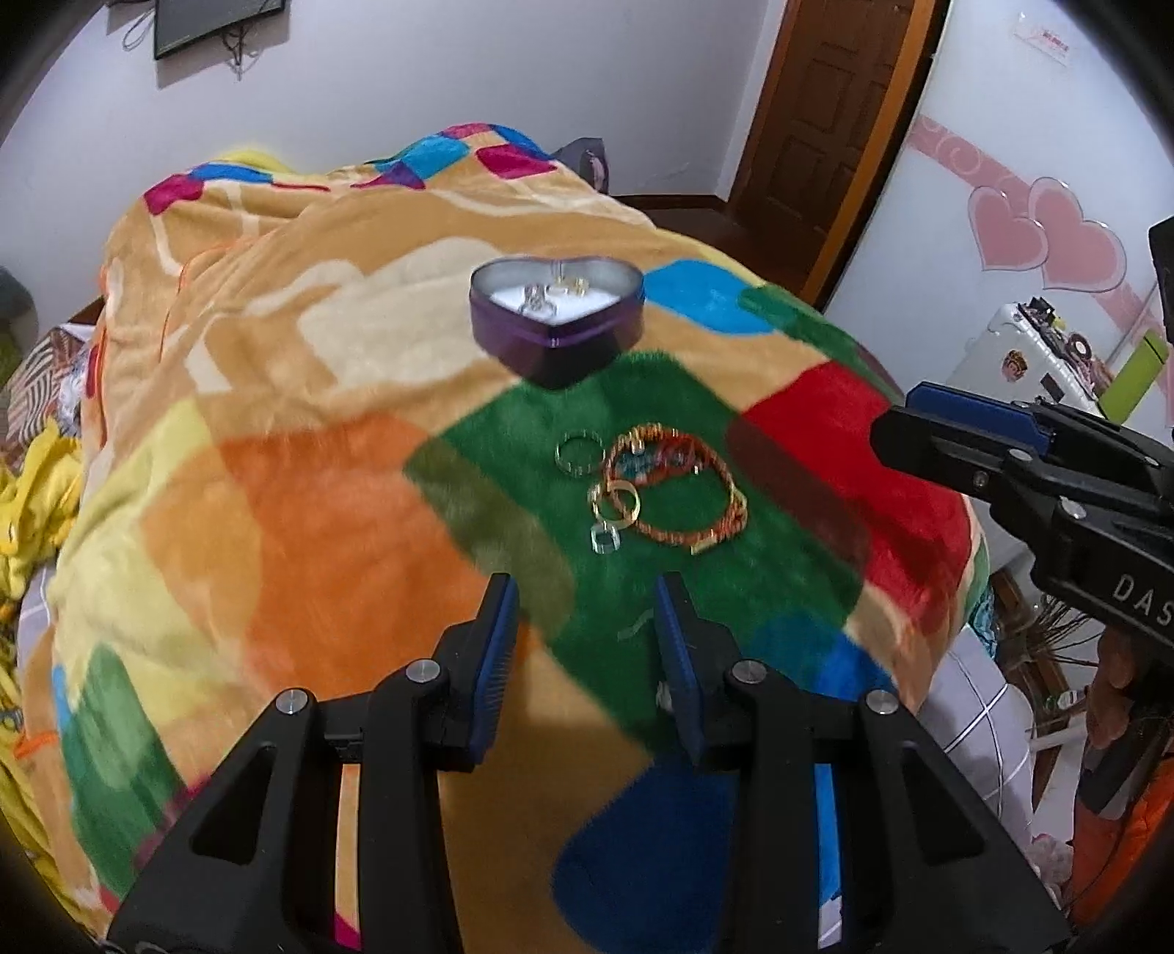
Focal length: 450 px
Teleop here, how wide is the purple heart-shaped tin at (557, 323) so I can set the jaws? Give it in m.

0.095 meters

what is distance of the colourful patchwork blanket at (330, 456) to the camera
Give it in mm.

178 millimeters

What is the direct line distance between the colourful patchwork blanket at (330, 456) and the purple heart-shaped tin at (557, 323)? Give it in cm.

11.9 centimeters

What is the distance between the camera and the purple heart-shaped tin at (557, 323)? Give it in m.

0.198 meters

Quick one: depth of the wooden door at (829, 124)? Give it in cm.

121.6 centimeters

